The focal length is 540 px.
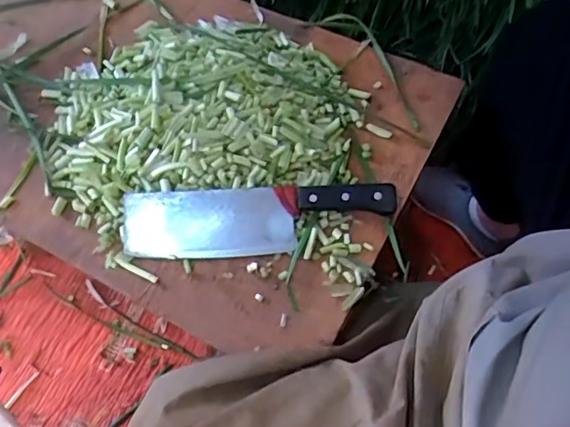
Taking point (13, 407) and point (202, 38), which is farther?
point (13, 407)

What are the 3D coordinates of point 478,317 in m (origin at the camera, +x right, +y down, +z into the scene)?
(0.152, 0.082, 0.436)

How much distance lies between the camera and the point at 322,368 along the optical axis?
0.462m

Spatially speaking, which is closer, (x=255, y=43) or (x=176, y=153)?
(x=176, y=153)

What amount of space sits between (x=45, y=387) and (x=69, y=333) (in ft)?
0.284

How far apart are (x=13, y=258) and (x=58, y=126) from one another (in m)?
0.391

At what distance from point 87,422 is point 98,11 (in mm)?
578

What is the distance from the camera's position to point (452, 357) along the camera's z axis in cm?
43.4

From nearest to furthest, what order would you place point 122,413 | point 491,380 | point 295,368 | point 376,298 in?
point 491,380
point 295,368
point 376,298
point 122,413

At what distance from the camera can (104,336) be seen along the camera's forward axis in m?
0.840

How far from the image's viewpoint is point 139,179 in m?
0.558

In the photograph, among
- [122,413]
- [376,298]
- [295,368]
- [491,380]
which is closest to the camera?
[491,380]

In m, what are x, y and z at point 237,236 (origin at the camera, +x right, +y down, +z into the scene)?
(-0.048, 0.023, 0.545)

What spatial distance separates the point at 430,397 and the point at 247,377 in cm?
14.5

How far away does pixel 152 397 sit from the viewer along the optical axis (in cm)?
46.4

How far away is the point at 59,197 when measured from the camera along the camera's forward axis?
564 millimetres

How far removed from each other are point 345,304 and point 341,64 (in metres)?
0.278

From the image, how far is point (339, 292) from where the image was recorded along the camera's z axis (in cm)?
52.1

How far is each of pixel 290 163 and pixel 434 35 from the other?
0.403 m

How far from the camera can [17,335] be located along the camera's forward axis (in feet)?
2.751

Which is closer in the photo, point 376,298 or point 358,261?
point 358,261

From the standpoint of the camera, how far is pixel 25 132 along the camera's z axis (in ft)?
1.988

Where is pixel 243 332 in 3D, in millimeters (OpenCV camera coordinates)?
(-40, 113, 514)
